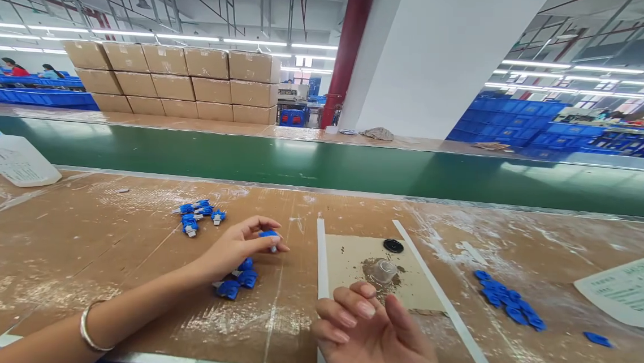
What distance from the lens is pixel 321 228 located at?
1.284 feet

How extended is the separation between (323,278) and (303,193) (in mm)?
271

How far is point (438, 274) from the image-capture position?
1.143 ft

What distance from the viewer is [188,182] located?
46.3 centimetres

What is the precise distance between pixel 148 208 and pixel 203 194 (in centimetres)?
12.0

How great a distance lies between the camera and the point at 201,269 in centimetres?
19.0

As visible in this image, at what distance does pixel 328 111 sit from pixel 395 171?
1.05 meters

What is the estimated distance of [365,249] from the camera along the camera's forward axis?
0.36 m

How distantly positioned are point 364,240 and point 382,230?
0.06 meters

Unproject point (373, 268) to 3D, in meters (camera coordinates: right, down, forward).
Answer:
(0.084, 0.192, 0.324)

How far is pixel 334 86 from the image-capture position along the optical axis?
5.726 feet

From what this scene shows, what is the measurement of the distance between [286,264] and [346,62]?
2127 millimetres

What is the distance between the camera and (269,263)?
296mm

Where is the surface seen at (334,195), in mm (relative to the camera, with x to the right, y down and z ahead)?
(33, 53, 519)

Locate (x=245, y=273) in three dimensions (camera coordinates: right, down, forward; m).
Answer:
(-0.113, 0.180, 0.255)

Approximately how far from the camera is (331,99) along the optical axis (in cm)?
182.8

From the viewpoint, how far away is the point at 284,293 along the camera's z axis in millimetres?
260
